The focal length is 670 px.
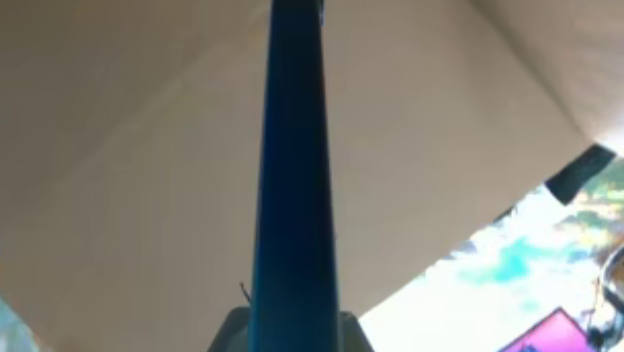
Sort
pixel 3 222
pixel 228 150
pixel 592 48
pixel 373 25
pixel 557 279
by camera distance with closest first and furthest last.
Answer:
pixel 592 48 < pixel 373 25 < pixel 228 150 < pixel 3 222 < pixel 557 279

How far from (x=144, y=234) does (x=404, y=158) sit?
0.366m

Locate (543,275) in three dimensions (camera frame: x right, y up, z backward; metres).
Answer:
(0.922, -0.389, -2.714)

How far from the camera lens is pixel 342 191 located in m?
0.886

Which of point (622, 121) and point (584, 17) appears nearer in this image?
point (584, 17)

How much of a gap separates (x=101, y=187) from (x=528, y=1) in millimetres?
603

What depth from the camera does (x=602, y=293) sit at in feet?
8.431

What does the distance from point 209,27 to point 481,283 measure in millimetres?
2176

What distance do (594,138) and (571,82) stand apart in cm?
14.7

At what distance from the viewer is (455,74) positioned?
83.4 cm

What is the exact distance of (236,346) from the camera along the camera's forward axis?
3.18 inches

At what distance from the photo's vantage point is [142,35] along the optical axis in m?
0.836

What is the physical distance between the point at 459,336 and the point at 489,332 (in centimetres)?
12.4

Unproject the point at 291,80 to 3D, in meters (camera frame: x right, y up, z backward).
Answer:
(-0.003, 0.012, -0.084)

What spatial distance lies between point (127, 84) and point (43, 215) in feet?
0.749

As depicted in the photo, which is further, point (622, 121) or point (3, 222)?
point (3, 222)

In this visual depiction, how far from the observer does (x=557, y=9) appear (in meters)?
0.532

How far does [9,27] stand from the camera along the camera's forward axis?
847mm

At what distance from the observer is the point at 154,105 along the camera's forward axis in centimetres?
86.4

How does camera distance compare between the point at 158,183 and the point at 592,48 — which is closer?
the point at 592,48

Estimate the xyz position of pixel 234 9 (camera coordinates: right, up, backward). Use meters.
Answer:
(-0.098, 0.210, -0.820)

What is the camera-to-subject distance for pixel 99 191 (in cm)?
90.7

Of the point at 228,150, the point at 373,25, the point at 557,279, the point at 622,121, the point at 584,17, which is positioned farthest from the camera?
the point at 557,279
